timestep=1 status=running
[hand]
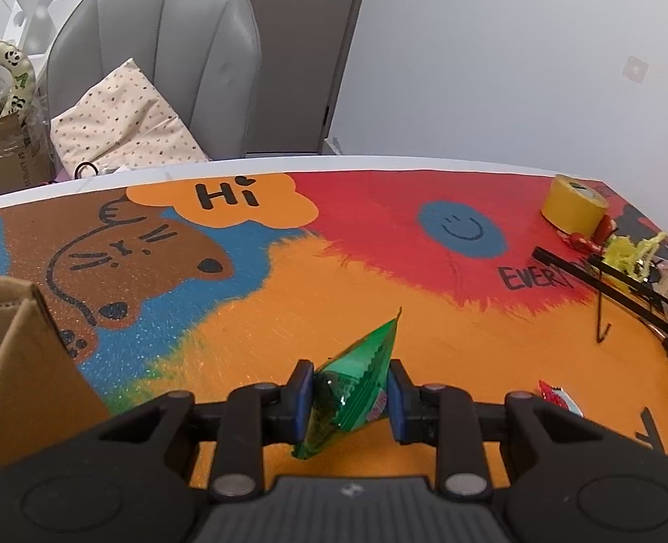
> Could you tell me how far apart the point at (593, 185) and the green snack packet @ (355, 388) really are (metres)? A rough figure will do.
Looks like 0.71 meters.
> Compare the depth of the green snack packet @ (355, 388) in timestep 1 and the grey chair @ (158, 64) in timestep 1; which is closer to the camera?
Should be the green snack packet.
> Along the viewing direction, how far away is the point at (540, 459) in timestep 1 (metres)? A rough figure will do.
The camera is 0.06 meters from the point at (540, 459) in timestep 1.
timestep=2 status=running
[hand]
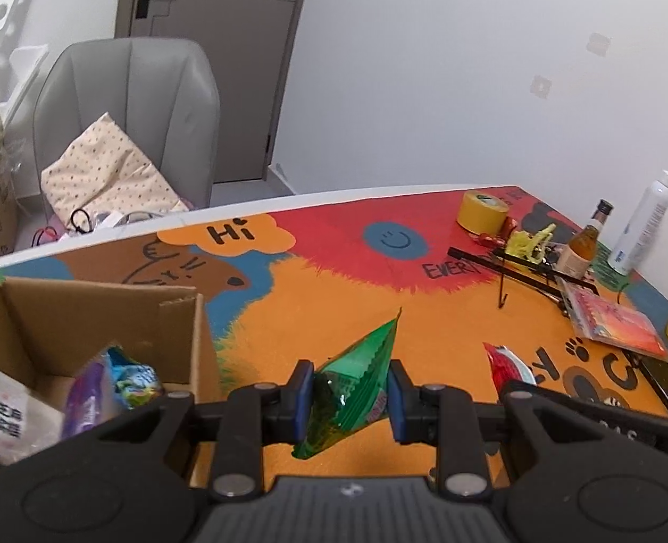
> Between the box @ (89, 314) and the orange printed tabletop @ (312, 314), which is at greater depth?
The orange printed tabletop, by depth.
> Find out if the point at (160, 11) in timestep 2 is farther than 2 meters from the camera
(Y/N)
N
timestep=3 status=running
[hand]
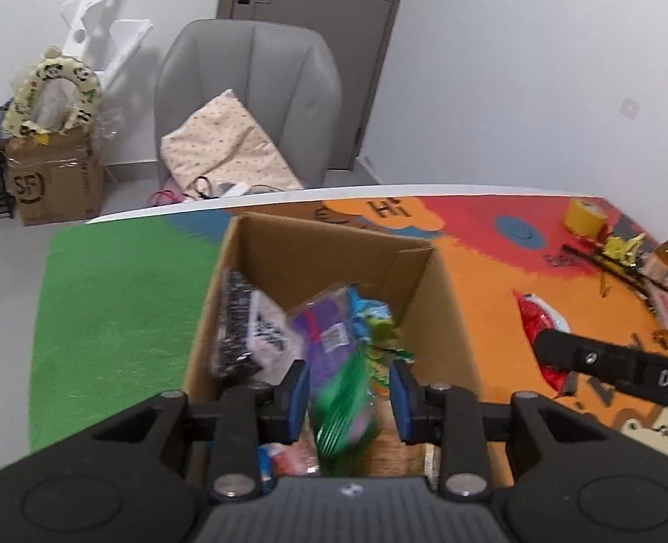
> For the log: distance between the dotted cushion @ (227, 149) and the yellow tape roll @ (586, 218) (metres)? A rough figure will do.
It comes to 0.80 meters.
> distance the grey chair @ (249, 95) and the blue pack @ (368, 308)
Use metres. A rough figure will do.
About 0.85 meters.
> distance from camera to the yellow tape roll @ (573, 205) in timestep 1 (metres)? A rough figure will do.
Its depth is about 0.40 meters.
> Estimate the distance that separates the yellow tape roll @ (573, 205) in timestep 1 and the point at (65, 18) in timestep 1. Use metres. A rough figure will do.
roughly 1.65 meters
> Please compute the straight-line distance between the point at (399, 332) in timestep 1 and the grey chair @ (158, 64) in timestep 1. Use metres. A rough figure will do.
Looks like 0.80 meters.
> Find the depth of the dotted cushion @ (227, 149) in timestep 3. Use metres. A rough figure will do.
About 0.90 meters from the camera.
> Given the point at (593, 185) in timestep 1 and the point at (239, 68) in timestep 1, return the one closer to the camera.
The point at (593, 185) in timestep 1 is closer to the camera.
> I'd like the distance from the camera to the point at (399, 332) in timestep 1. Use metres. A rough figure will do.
0.25 meters.
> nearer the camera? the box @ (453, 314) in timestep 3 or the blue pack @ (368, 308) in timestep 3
the box
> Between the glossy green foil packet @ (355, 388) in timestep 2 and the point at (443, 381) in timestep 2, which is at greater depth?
The point at (443, 381) in timestep 2 is the more distant one.
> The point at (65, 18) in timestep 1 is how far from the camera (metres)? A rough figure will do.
Looks like 0.98 meters.
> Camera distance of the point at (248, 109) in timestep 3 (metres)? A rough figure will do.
Looks like 0.96 meters.
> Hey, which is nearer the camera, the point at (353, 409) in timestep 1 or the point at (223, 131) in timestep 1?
Closer: the point at (353, 409) in timestep 1
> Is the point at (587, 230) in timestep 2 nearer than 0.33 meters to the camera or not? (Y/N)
N
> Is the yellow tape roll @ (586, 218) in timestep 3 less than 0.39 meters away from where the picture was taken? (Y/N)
N
